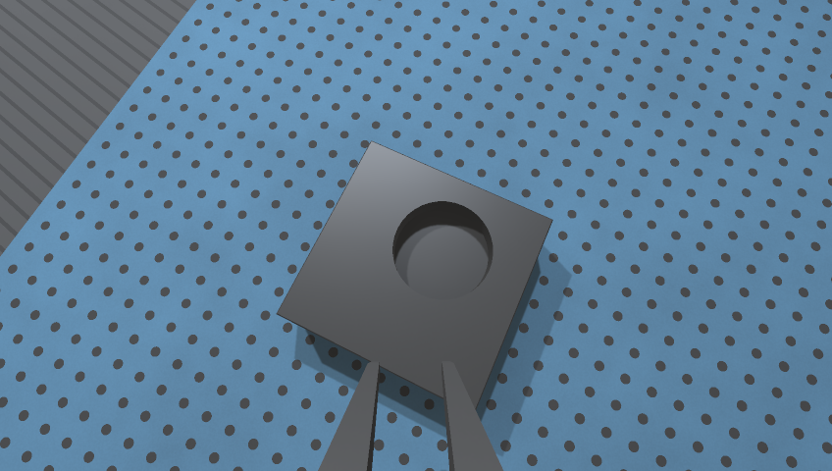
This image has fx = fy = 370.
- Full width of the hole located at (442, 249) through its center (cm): 3.8 centimeters
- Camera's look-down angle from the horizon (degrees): 77°
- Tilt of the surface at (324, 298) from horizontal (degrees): 0°
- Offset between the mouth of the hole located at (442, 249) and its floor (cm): 1.0 centimeters
